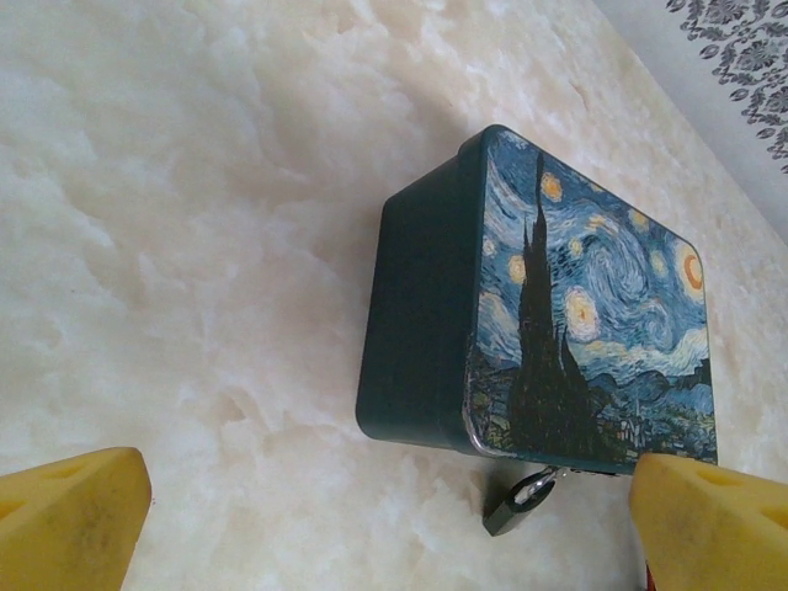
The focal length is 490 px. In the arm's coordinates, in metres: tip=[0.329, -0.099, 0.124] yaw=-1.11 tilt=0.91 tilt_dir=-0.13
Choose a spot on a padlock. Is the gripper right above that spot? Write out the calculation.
Padlock: pixel (523, 502)
Where the gripper would land: (214, 452)
Error right in the image ~ 0.136 m
Error up in the image ~ -0.024 m
Image right, in the arm's axes = (cos(yaw), sin(yaw)) = (cos(-1.11), sin(-1.11)) = (0.445, -0.896)
Image up, in the arm's axes = (-sin(yaw), cos(yaw)) = (0.896, 0.445)
Move = error right * image right + error up * image up = 0.136 * (0.445, -0.896) + (-0.024) * (0.896, 0.445) = (0.039, -0.133) m
New position = tip + move = (0.329, -0.099) + (0.039, -0.133) = (0.368, -0.232) m
Distance to move = sqrt(0.039**2 + (-0.133)**2) = 0.139 m
Lined up (within 0.02 m)? 0.139 >= 0.02, so no
